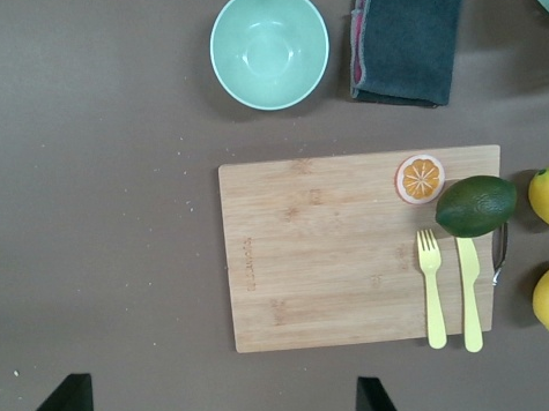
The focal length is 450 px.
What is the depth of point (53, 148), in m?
0.52
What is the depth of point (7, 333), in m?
0.57
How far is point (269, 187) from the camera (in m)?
0.53
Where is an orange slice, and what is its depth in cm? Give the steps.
Location: (421, 176)
Edge pixels: (395, 179), (444, 179)
Size in the image = 444 − 395 = 49 px
Physical size ≈ 5.7 cm
Depth = focal length × physical size / size in the image = 450 × 5.7 / 49 = 52.3 cm
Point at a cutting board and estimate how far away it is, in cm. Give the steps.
Location: (323, 266)
Edge pixels: (358, 155), (372, 340)
Size in the image = √((372 − 358)² + (340 − 155)²) = 186 px
Physical size ≈ 23.8 cm
Depth = focal length × physical size / size in the image = 450 × 23.8 / 186 = 57.6 cm
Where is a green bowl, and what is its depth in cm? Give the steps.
Location: (269, 44)
Edge pixels: (210, 47), (327, 47)
Size in the image = 327 − 210 = 117 px
Physical size ≈ 11.9 cm
Depth = focal length × physical size / size in the image = 450 × 11.9 / 117 = 45.8 cm
